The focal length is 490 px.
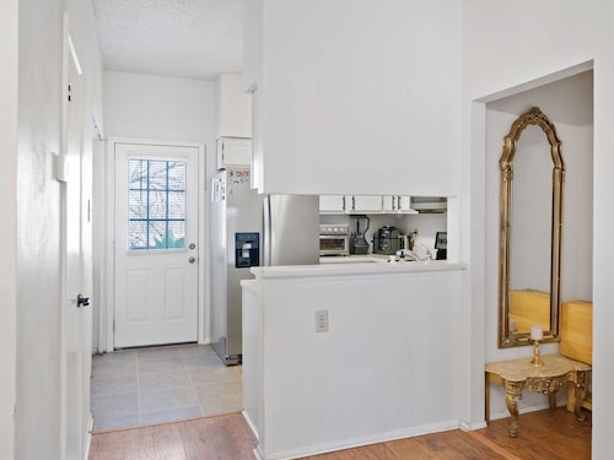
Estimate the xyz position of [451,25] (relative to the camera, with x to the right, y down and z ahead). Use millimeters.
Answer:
(929, -1321, 3134)

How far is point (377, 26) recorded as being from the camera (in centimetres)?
298

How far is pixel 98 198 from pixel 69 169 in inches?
120

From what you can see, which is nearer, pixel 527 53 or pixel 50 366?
pixel 50 366

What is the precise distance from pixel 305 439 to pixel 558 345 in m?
1.86

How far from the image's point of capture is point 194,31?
3812 mm

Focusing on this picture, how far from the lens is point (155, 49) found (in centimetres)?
425

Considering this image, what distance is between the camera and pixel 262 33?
2762mm

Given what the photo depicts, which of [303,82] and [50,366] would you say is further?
[303,82]

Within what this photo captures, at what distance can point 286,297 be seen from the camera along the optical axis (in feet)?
8.99

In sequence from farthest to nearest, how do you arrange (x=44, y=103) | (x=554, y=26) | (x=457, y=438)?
(x=457, y=438) > (x=554, y=26) > (x=44, y=103)

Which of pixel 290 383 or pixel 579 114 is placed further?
pixel 579 114

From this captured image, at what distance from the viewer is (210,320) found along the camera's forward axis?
5229 mm

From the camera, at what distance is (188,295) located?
17.2 feet

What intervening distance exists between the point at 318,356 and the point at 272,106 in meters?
1.43

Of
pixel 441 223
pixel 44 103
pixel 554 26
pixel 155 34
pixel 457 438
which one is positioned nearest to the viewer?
pixel 44 103

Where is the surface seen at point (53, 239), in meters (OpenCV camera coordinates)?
(-0.81, 0.03, 1.60)

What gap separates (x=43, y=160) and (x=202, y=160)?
3.92 meters

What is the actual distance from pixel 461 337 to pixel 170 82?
381 centimetres

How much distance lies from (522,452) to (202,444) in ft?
5.92

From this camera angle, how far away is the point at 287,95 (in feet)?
9.18

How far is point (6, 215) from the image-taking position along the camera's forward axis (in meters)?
0.99

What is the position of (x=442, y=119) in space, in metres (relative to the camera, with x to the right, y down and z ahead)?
(0.87, -0.71, 3.13)
